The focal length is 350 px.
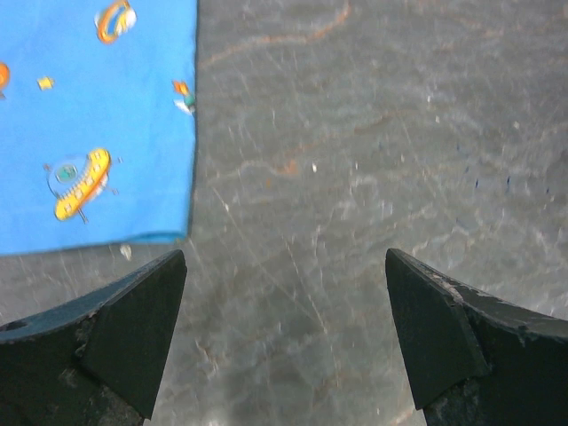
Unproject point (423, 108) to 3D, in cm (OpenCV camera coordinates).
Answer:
(11.8, -9.1, 30.2)

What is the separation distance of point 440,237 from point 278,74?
0.19m

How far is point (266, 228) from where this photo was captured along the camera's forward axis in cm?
23.7

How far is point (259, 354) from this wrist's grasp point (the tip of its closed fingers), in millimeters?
82

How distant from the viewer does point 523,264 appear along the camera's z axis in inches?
9.42

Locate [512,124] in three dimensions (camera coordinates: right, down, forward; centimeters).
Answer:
(19.6, -7.7, 30.2)

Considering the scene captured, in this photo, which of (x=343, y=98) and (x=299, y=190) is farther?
(x=343, y=98)

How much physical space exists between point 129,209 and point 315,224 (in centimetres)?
12.4

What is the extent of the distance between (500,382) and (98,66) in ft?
1.07

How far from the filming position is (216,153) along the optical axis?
0.26 metres

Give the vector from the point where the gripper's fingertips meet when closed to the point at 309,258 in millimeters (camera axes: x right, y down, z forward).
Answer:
(15, 11, 80)

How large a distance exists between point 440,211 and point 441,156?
52mm

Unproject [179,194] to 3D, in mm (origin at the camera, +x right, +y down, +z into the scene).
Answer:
(-73, -12, 229)

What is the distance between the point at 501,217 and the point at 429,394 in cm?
19.7

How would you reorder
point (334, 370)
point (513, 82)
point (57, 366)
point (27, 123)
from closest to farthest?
point (57, 366) < point (334, 370) < point (27, 123) < point (513, 82)

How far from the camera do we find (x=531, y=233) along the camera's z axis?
251 mm

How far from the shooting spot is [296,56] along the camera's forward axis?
12.57 inches

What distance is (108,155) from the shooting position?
243mm

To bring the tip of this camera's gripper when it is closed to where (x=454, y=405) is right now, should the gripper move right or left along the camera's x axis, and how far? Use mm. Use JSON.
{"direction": "right", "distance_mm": 45}

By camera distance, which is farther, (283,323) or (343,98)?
(343,98)

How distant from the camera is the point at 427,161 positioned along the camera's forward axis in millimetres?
275

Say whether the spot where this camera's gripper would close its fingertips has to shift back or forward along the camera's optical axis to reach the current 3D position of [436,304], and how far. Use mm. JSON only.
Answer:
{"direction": "back", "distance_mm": 51}

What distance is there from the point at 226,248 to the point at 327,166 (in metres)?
0.10

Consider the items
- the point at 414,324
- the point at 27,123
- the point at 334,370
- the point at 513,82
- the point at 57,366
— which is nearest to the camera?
the point at 57,366

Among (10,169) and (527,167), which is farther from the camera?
(527,167)

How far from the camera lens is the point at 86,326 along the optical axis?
3.02 inches

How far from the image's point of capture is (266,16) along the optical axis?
0.34 meters
